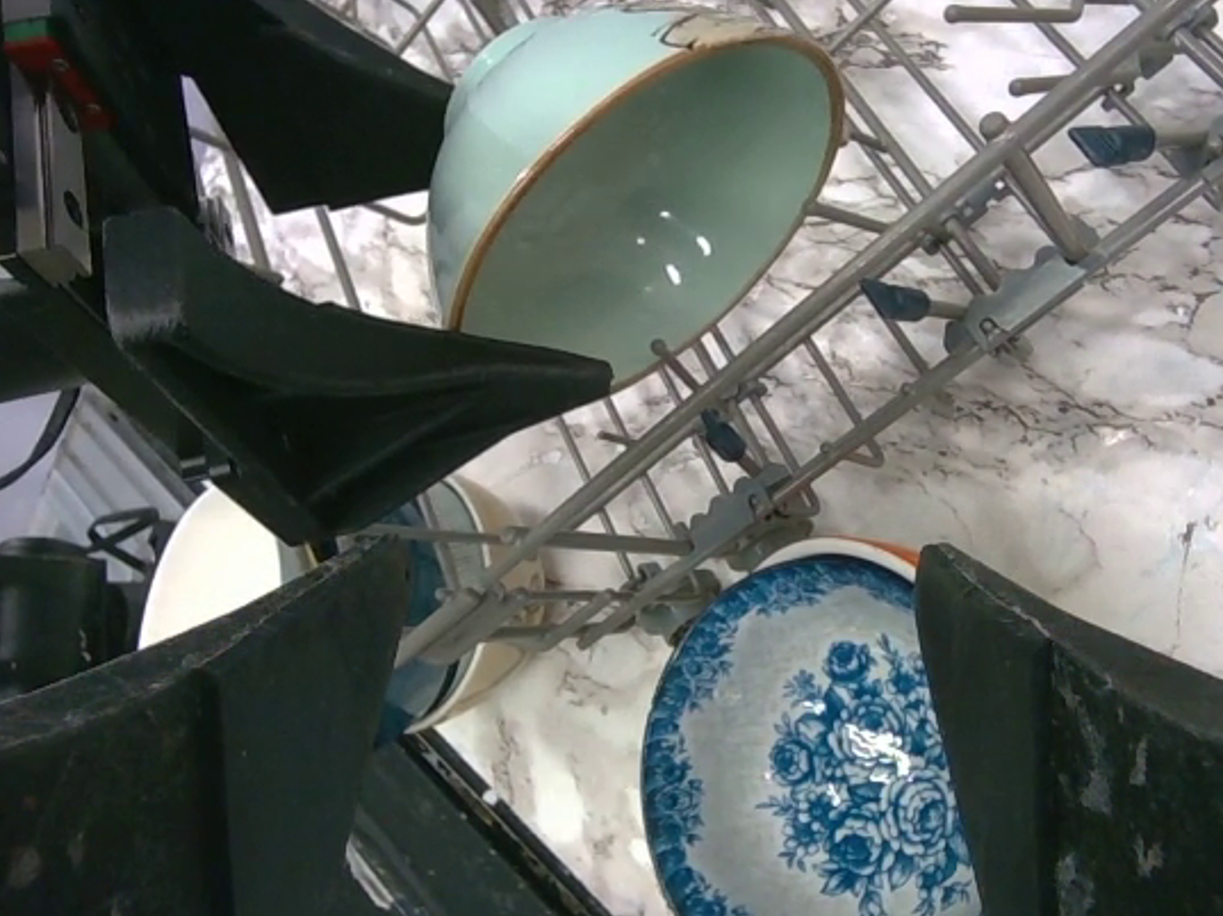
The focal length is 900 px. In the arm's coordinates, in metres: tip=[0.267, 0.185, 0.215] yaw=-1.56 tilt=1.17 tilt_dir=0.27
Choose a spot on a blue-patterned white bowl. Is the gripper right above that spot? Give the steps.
Blue-patterned white bowl: pixel (802, 823)
Where the gripper would land: (987, 608)
Gap right in the image ≈ -0.049 m
Gap up in the image ≈ -0.066 m
Image right, in the arm's axes = (cos(yaw), sin(yaw)) = (cos(-1.56), sin(-1.56)) = (0.011, -1.000)
Image up, in the arm's axes = (-sin(yaw), cos(yaw)) = (1.000, 0.011)
Move = gap right × image right + gap up × image up = -0.049 × (0.011, -1.000) + (-0.066) × (1.000, 0.011) = (-0.067, 0.048) m
Goal = tip + move = (0.267, 0.185) + (-0.067, 0.048) = (0.200, 0.233) m
Distance to move = √((-0.067)² + 0.048²) = 0.082 m
Lined up (within 0.02 m)? 0.082 ≥ 0.02, so no
